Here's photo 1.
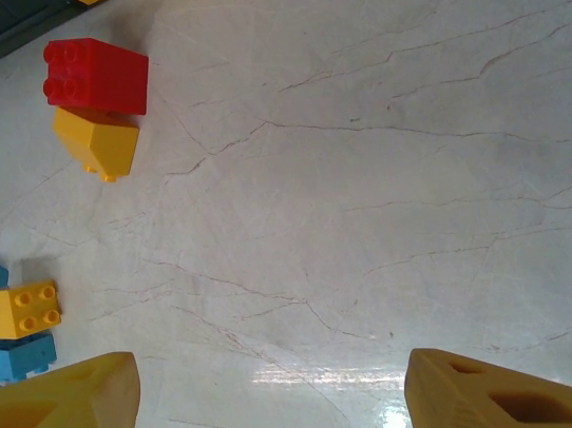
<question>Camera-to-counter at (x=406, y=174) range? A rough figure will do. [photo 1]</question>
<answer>The counter at (x=406, y=174) sits about 17 centimeters away.</answer>
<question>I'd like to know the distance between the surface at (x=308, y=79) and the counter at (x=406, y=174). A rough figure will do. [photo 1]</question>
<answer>The distance is about 6 centimeters.</answer>
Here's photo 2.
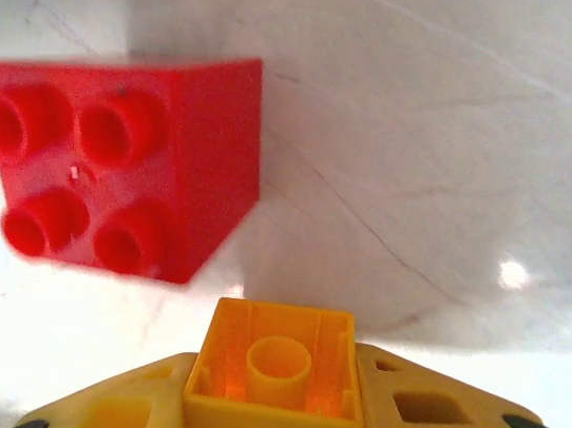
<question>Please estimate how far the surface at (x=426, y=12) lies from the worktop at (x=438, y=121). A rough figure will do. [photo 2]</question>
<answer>2 centimeters or so.</answer>
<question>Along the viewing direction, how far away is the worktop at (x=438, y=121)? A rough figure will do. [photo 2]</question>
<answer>Close to 8 centimeters.</answer>
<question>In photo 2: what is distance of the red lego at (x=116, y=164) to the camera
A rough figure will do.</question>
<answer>5 centimeters from the camera.</answer>
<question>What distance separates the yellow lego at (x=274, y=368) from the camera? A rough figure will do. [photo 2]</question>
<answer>Its depth is about 9 centimeters.</answer>
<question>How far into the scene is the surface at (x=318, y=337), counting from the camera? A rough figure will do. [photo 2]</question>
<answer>About 9 centimeters from the camera.</answer>
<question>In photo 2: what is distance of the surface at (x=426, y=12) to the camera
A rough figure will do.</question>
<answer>About 7 centimeters from the camera.</answer>
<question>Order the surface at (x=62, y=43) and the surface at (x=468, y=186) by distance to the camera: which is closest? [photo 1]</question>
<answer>It's the surface at (x=468, y=186).</answer>
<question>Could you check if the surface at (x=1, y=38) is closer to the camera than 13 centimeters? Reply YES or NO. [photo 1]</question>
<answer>NO</answer>
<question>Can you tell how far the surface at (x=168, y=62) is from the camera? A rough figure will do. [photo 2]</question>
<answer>Maybe 9 centimeters.</answer>
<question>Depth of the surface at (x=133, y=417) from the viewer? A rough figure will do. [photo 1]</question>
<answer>Its depth is about 9 centimeters.</answer>
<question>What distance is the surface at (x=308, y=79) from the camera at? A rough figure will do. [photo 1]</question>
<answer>About 18 centimeters from the camera.</answer>
